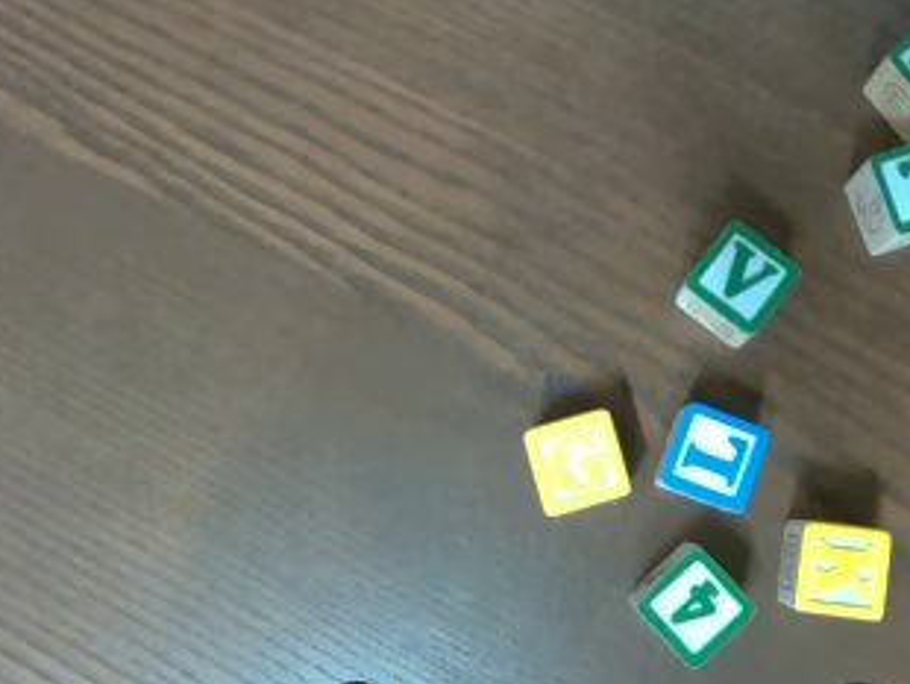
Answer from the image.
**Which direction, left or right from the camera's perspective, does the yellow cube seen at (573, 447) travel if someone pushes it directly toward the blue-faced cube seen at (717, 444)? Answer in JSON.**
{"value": "right"}

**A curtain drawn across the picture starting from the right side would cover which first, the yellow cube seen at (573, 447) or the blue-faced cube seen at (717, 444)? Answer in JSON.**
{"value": "the blue-faced cube"}

